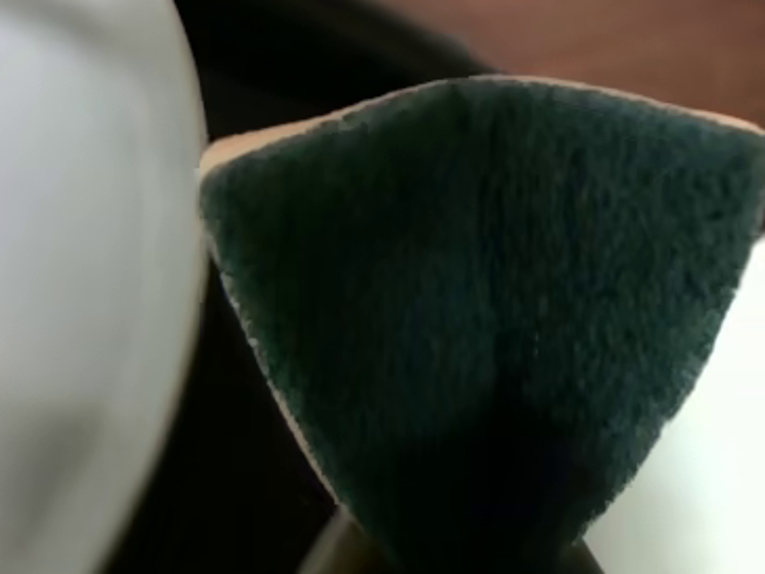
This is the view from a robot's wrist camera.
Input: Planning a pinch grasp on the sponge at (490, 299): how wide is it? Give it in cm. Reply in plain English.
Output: Best guess: 4.8 cm.
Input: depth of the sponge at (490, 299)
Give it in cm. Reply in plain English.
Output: Around 6.9 cm.
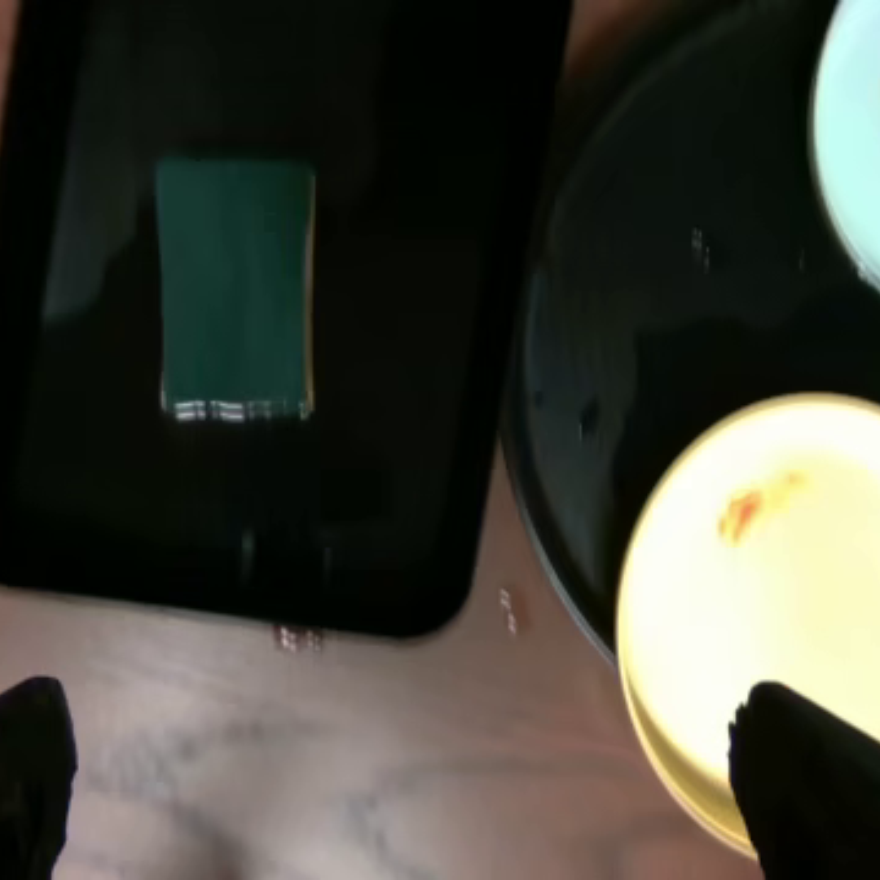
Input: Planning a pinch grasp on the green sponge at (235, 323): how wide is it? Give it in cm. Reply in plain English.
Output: Best guess: 5.4 cm.
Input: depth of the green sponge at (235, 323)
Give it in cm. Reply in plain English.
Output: Around 28.8 cm.
